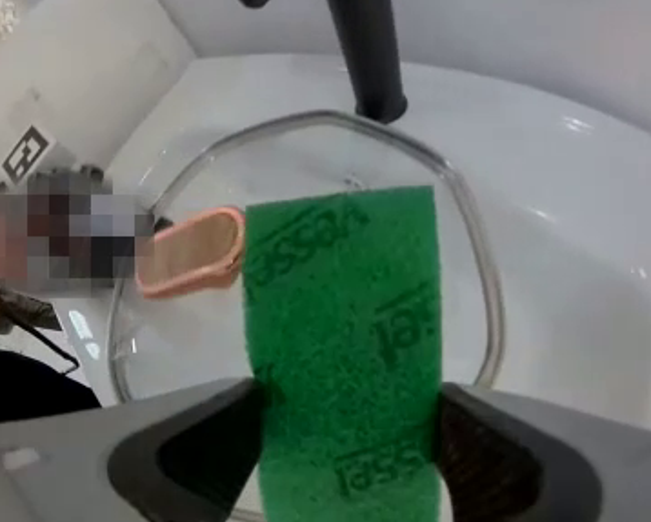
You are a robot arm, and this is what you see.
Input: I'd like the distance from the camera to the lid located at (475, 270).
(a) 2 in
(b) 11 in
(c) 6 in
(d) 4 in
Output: c
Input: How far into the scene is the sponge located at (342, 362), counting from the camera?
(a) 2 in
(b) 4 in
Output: b
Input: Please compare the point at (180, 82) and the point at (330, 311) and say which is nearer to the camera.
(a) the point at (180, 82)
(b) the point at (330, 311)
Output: b
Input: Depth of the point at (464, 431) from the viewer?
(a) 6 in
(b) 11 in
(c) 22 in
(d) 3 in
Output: d
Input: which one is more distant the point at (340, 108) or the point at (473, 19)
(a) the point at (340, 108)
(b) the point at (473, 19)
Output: a
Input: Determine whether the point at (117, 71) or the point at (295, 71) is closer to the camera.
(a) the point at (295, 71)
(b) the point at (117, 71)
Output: a
